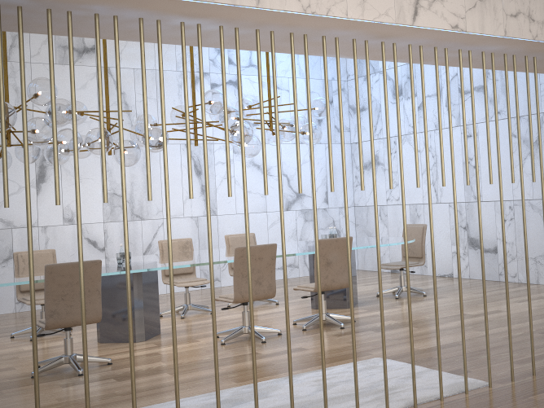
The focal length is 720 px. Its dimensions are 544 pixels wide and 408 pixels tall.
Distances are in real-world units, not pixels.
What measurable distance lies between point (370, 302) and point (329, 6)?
6.14 m

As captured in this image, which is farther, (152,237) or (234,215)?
(234,215)

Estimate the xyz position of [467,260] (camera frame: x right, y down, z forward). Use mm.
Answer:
(3184, 918, 11664)

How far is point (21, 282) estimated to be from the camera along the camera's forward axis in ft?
21.8

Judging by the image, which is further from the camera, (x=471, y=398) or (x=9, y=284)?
(x=9, y=284)

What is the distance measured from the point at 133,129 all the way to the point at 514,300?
5.17 m

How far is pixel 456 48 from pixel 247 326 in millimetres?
3785

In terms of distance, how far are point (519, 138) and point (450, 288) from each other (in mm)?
5545

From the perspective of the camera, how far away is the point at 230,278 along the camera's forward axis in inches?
503

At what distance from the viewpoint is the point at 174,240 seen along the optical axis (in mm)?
10009

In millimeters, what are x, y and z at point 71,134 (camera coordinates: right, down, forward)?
(-2021, -701, 7396)

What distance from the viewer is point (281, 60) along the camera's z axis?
1344 centimetres

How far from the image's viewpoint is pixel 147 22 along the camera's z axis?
4.19 m

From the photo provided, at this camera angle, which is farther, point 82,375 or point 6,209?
point 6,209

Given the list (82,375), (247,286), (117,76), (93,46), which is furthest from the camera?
(93,46)

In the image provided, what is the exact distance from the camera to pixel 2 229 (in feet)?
35.9

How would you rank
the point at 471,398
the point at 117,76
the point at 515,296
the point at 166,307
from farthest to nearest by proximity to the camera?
the point at 166,307 > the point at 515,296 > the point at 471,398 > the point at 117,76

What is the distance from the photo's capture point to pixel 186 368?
648cm

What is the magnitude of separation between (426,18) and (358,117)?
78 cm

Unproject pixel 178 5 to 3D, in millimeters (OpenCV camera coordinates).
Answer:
(-497, -1061, 3857)

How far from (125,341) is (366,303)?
3344 millimetres

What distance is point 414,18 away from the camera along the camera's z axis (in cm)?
455

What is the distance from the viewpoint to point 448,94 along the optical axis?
16.6ft
